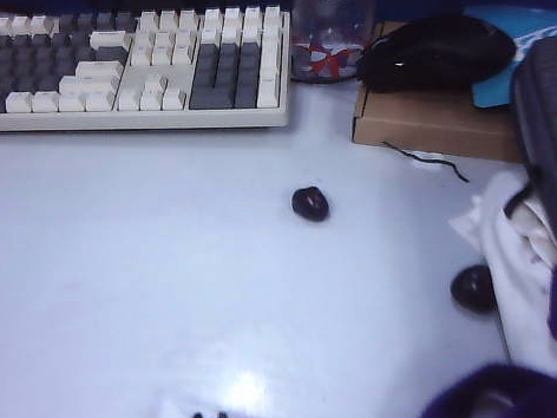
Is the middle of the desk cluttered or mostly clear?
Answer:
Mostly clear
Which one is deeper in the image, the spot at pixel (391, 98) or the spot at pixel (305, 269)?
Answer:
The spot at pixel (391, 98), by depth.
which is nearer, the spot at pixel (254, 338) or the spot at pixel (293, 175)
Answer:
the spot at pixel (254, 338)
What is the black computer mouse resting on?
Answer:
The mouse is resting on a brown cardboard box.
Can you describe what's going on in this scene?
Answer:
This is a pale, shiny desktop with part of a white and dark grey keyboard along the back. A black mouse sits on a cardboard box near a clear container, and two small, dark, rounded objects lie on the open surface. White cloth and other dark items crowd the right side.
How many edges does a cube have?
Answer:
Twelve edges
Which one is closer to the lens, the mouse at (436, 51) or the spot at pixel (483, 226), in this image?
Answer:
The spot at pixel (483, 226), by the look of it.
